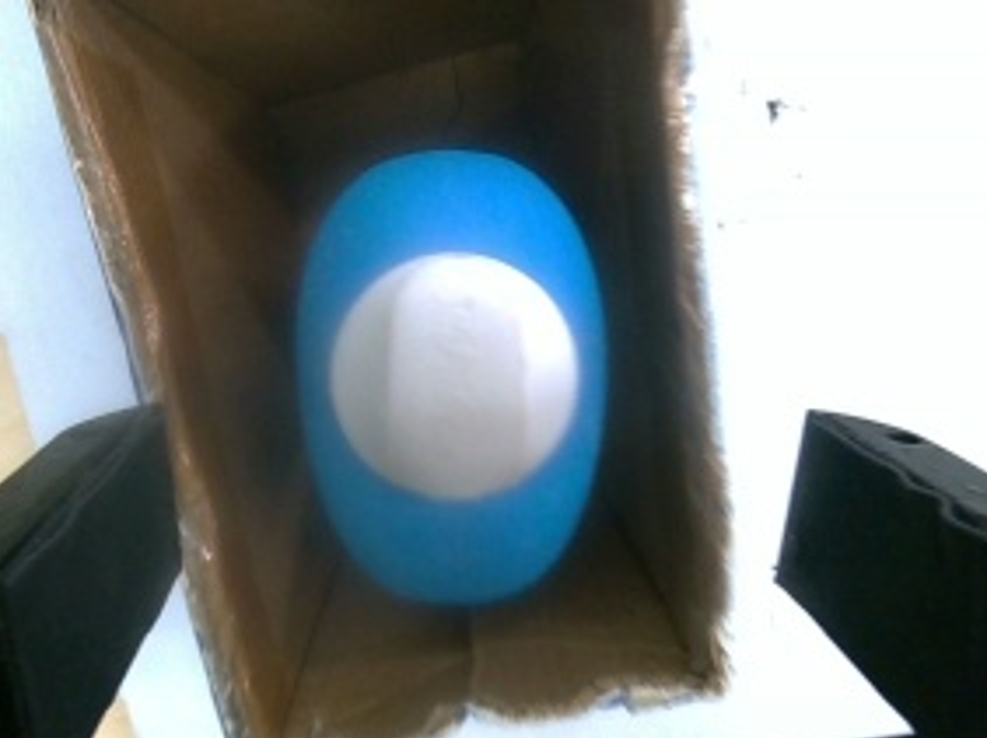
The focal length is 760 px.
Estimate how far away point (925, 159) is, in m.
0.27
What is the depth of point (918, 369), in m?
0.28
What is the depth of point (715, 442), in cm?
12.9
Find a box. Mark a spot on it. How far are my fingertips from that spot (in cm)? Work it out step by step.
Where the fingertips would meet: pixel (471, 470), depth ≈ 11.4 cm
Box: pixel (232, 99), depth ≈ 22.1 cm
Ahead = object depth - fingertip depth = 22.1 - 11.4 = 10.7 cm
Right of the fingertips ≈ -6.0 cm
Down from the fingertips ≈ -10.1 cm
Straight-line distance = √(ahead² + right² + down²) = √(10.7² + (-6.0)² + (-10.1)²) = 15.9 cm
